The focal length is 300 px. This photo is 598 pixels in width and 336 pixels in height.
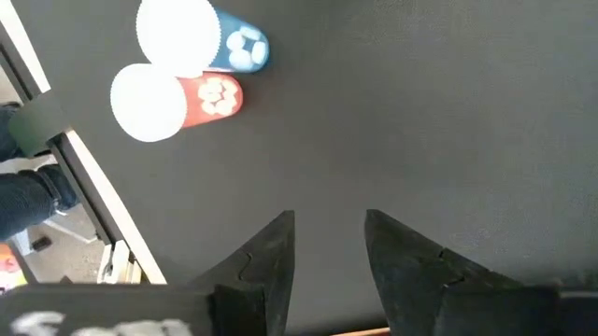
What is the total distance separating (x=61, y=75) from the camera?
0.593ft

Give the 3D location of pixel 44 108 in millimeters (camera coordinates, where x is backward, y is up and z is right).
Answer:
(-189, 38, -161)

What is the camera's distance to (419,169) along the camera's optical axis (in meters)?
0.150

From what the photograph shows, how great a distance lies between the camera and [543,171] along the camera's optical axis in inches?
5.41

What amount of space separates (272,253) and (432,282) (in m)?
0.035

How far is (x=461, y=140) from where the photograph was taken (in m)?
0.142

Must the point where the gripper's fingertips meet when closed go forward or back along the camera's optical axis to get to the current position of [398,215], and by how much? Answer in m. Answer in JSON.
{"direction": "forward", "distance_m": 0.050}

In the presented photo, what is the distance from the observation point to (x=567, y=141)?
0.434ft

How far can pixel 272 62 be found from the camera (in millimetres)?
153

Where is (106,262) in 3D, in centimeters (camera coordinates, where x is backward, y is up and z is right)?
(-21.0, -6.5, -13.6)

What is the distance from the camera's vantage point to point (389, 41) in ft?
0.452

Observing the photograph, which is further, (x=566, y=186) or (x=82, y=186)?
(x=82, y=186)

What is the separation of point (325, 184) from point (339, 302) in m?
0.075

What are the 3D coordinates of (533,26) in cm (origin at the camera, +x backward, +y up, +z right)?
(-12.4, 5.9, 9.7)

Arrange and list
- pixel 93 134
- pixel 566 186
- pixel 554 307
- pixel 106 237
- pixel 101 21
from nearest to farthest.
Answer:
pixel 554 307 → pixel 566 186 → pixel 101 21 → pixel 93 134 → pixel 106 237

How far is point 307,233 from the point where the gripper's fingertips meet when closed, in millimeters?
68

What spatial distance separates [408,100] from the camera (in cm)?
14.3

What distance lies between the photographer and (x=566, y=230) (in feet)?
0.465

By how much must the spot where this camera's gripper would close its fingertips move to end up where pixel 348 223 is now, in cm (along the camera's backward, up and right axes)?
(-5.8, -1.1, 1.6)

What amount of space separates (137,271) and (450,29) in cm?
24.0

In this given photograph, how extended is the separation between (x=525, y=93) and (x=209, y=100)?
0.139m

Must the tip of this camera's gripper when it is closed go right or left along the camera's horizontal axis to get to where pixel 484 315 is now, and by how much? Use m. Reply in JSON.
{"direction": "right", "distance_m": 0.018}

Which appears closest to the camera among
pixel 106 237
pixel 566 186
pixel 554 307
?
pixel 554 307

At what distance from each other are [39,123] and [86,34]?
0.069 m

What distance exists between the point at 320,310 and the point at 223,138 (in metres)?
0.120
